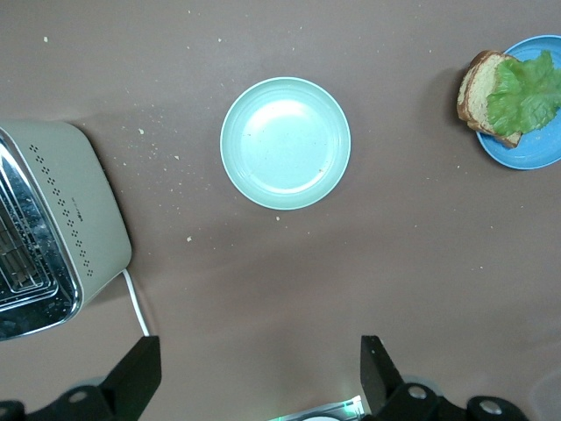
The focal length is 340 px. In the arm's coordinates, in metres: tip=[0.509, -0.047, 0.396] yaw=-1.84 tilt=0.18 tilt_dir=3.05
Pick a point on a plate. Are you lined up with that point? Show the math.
Plate: pixel (285, 136)
Spot straight below the gripper: (268, 189)
Offset right in the image ~ 0.029 m
Offset up in the image ~ 0.083 m
Image right, in the arm's axes = (cos(yaw), sin(yaw)) = (cos(-1.84), sin(-1.84)) = (-0.266, -0.964)
Image up, in the arm's axes = (-sin(yaw), cos(yaw)) = (0.964, -0.266)
Move = offset right * image right + offset up * image up = 0.029 * (-0.266, -0.964) + 0.083 * (0.964, -0.266) = (0.072, -0.050) m
Goal = tip + move = (0.509, -0.047) + (0.072, -0.050) = (0.581, -0.097) m
Length of the move = sqrt(0.072**2 + (-0.050)**2) = 0.088 m
Lined up (within 0.02 m)? 0.088 >= 0.02, so no
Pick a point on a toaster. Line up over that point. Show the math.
Toaster: pixel (65, 245)
Spot straight below the gripper: (268, 189)
Offset right in the image ~ -0.232 m
Offset up in the image ~ -0.026 m
Image right, in the arm's axes = (cos(yaw), sin(yaw)) = (cos(-1.84), sin(-1.84)) = (-0.266, -0.964)
Image up, in the arm's axes = (-sin(yaw), cos(yaw)) = (0.964, -0.266)
Move = offset right * image right + offset up * image up = -0.232 * (-0.266, -0.964) + (-0.026) * (0.964, -0.266) = (0.037, 0.231) m
Goal = tip + move = (0.509, -0.047) + (0.037, 0.231) = (0.546, 0.184) m
Length of the move = sqrt(0.037**2 + 0.231**2) = 0.234 m
Lined up before the move (within 0.02 m)? 0.234 >= 0.02, so no
